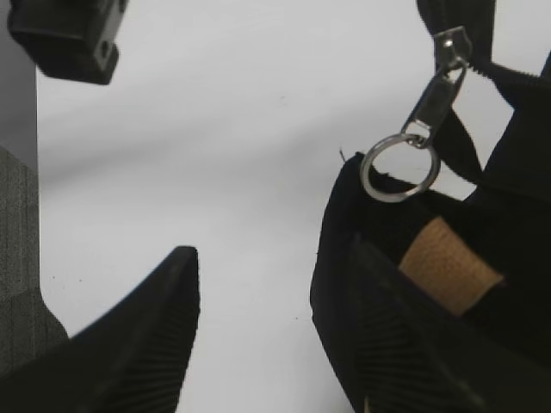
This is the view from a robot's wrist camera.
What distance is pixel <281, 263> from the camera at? Approximately 34.0 cm
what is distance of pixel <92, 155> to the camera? Approximately 44.3 cm
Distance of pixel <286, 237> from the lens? Approximately 35.0 cm
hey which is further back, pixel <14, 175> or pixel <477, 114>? Pixel <14, 175>
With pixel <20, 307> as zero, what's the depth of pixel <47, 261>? Approximately -90.5 cm
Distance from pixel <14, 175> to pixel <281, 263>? Approximately 159.4 cm
